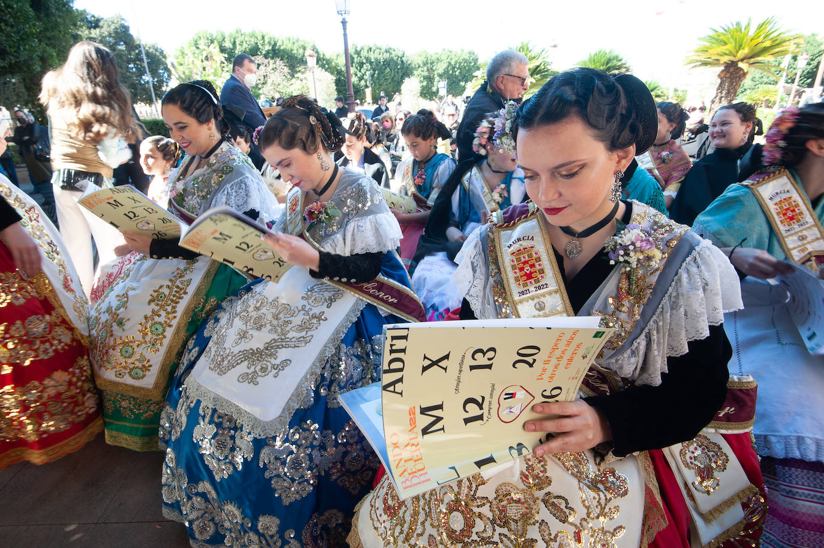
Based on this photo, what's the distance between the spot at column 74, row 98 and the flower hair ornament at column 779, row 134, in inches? I'd say 83.8 inches.
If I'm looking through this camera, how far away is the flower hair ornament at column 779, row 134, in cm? It's roughly 113.9 centimeters from the lens.
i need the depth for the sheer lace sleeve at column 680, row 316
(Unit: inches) Its depth is about 30.5 inches.
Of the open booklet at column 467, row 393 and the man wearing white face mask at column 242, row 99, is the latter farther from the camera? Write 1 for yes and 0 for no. 1
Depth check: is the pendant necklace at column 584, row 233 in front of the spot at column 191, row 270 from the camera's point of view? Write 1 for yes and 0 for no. 1
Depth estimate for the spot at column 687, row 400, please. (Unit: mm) Roughly 801 millimeters from the viewpoint.
